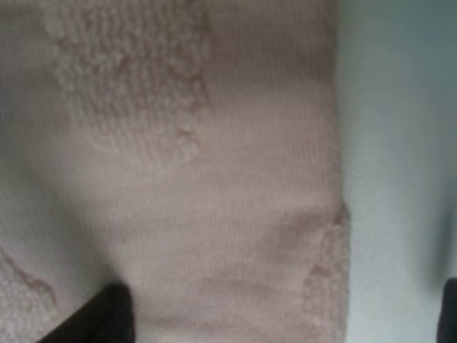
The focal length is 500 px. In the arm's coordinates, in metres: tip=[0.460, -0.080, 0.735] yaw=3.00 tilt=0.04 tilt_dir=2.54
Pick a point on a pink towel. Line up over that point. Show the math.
Pink towel: at (205, 186)
Where the gripper would land: (279, 294)
Gap right in the image ≈ -0.018 m
Gap up in the image ≈ 0.031 m
Image right, in the arm's axes = (cos(yaw), sin(yaw)) = (cos(3.00), sin(3.00)) = (-0.990, 0.141)
Image up, in the arm's axes = (-sin(yaw), cos(yaw)) = (-0.141, -0.990)
Move = gap right × image right + gap up × image up = -0.018 × (-0.990, 0.141) + 0.031 × (-0.141, -0.990) = (0.013, -0.033) m
Goal = tip + move = (0.460, -0.080) + (0.013, -0.033) = (0.473, -0.113) m
Length of the move = √(0.013² + (-0.033)²) = 0.035 m
Lined up before moving (within 0.02 m)? 0.035 ≥ 0.02, so no
